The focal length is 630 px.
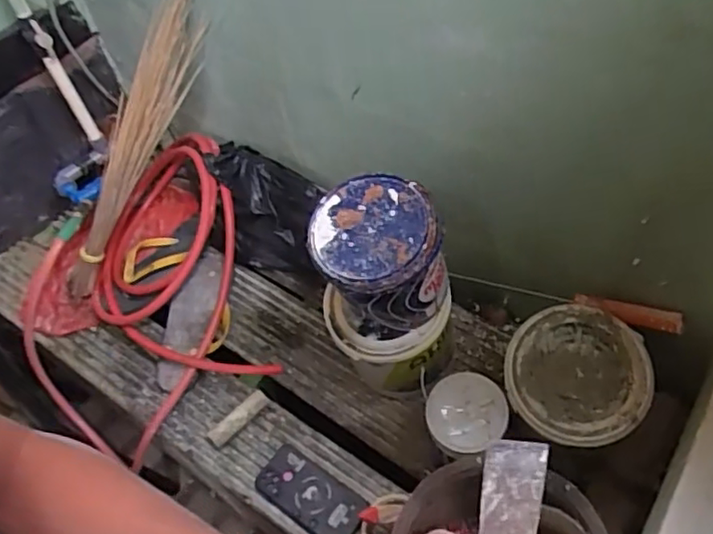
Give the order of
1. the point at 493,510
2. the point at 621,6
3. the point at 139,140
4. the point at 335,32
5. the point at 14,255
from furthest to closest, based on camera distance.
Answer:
the point at 14,255, the point at 139,140, the point at 335,32, the point at 621,6, the point at 493,510

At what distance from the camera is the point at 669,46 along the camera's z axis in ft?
1.76

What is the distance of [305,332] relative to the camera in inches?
43.42

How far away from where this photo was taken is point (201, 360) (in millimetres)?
1025

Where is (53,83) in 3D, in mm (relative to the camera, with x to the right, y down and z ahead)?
(-519, -317, 1087)

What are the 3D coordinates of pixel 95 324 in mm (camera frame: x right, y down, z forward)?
(-454, 98, 1129)

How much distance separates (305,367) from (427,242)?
0.44 meters

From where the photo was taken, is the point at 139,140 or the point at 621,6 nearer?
the point at 621,6

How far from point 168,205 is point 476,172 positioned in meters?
0.68

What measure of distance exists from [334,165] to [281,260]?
239mm

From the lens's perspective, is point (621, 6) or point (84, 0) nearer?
point (621, 6)

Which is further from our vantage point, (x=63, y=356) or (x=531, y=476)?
(x=63, y=356)

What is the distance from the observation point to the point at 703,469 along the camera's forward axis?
66.2cm

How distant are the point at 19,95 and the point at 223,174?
37.5 centimetres

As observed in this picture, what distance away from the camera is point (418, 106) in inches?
31.08

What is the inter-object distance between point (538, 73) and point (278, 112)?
45.5 centimetres

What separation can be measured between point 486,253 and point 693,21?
47.9cm

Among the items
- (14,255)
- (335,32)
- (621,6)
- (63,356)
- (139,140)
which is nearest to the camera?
(621,6)

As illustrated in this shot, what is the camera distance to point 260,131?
3.520 ft

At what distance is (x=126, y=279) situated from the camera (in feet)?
3.81

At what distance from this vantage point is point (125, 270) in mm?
1173

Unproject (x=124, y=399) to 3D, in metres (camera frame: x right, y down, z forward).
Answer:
(-0.378, 0.216, 1.067)

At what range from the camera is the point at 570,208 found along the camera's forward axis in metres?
0.79
